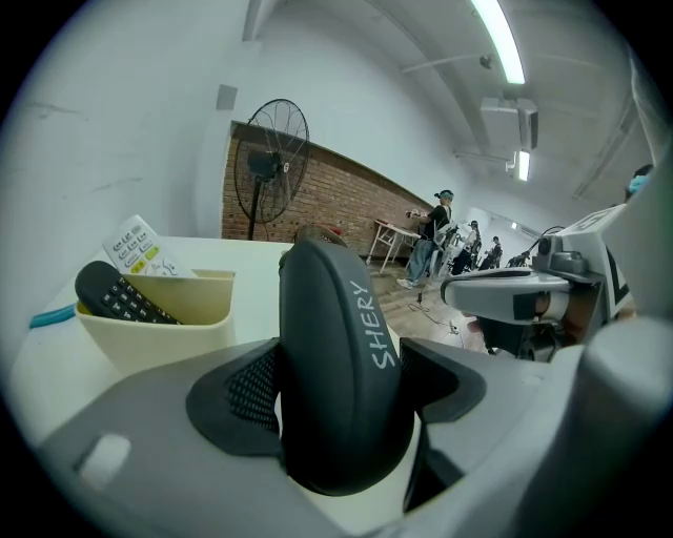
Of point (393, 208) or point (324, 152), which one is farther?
point (393, 208)

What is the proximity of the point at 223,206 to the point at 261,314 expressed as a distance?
167.3 cm

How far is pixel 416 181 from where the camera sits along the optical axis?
94.25 inches

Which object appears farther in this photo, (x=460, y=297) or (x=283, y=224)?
(x=283, y=224)

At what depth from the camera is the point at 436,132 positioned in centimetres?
205.4

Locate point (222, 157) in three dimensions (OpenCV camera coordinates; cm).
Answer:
(-101.8, -96.8, 104.3)

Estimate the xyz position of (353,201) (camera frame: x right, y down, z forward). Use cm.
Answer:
(21.7, -91.9, 211.4)

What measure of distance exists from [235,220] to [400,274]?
8.471ft

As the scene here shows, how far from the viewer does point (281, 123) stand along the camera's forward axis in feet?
3.772

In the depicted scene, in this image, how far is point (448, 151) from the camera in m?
2.429

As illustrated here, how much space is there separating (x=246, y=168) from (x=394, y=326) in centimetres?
215.3

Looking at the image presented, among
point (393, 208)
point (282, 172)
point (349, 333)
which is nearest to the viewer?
point (349, 333)

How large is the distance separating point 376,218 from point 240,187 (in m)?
1.971

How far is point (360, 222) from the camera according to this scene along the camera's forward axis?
2348 millimetres

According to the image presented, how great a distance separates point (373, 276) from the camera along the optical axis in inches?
90.28

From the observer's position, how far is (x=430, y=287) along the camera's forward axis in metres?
2.589

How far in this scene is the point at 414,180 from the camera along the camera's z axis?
2.359 metres
